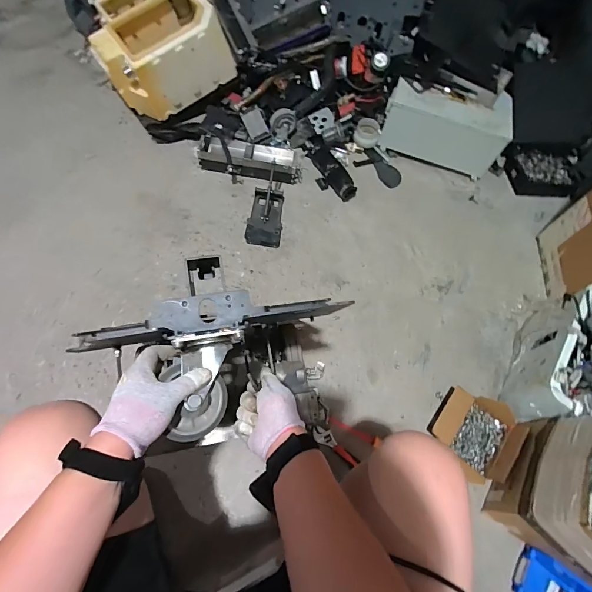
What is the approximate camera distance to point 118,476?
34.7 centimetres

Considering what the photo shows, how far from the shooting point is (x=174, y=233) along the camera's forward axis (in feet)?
3.63

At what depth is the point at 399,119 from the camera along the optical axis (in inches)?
50.21

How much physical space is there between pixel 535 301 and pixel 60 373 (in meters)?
1.37

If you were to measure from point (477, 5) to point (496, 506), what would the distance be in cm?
162.1

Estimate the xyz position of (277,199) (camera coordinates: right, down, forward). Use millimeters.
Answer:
(-63, -332, 1193)

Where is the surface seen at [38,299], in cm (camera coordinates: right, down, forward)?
(-70.6, 1.0, 95.5)

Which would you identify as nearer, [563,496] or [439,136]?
[563,496]

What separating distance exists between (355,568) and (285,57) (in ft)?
5.16

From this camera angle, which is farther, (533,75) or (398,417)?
(533,75)

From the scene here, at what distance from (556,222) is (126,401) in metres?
1.32

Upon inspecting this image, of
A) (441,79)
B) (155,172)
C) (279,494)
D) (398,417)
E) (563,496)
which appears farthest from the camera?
(155,172)

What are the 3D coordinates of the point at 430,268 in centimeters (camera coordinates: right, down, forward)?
(44.2, -9.0, 114.5)

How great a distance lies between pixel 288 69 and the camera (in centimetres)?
138.0

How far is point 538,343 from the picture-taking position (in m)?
0.95

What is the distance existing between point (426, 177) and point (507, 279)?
0.48 m

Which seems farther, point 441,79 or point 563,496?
point 441,79

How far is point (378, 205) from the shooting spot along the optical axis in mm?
1231

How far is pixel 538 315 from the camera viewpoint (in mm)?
1044

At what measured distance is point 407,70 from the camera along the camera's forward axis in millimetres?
1264

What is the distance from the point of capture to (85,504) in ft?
1.06

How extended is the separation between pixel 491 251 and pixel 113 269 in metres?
1.21

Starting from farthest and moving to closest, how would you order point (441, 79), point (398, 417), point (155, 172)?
point (155, 172) > point (441, 79) > point (398, 417)
